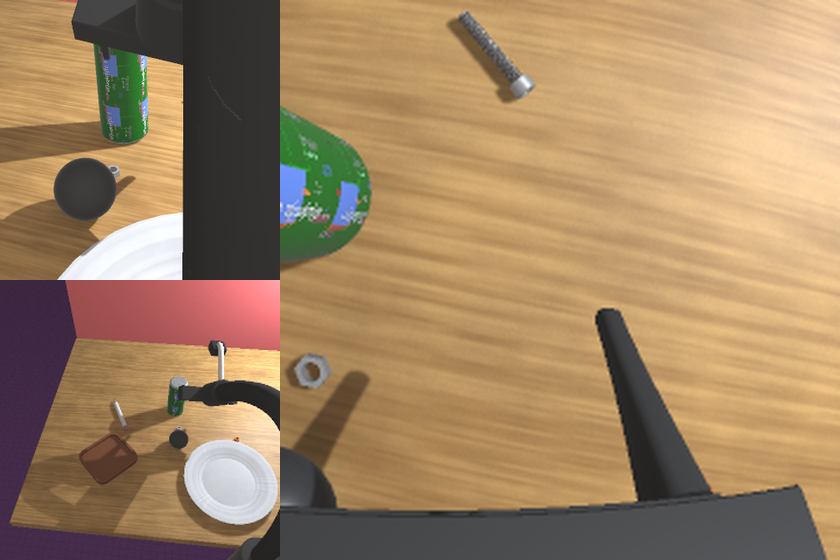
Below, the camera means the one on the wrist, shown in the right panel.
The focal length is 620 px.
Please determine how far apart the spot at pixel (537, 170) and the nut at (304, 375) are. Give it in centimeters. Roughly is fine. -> 13
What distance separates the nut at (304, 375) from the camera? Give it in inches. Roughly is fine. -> 9
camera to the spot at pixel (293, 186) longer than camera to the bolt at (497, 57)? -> Nope
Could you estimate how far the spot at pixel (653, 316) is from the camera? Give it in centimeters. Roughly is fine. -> 25
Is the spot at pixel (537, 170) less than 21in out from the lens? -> Yep
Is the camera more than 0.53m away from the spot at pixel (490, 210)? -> Nope
